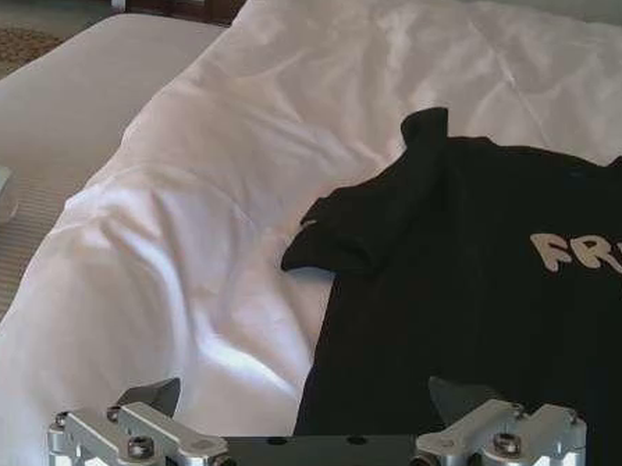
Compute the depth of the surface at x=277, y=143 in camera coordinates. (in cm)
55.6

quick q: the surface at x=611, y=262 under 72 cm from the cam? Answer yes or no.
yes

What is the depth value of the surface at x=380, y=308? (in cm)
38.5

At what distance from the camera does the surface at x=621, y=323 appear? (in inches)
16.5

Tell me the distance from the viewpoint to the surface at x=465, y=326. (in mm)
381

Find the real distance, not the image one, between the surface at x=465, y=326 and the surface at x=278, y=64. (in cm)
50.5

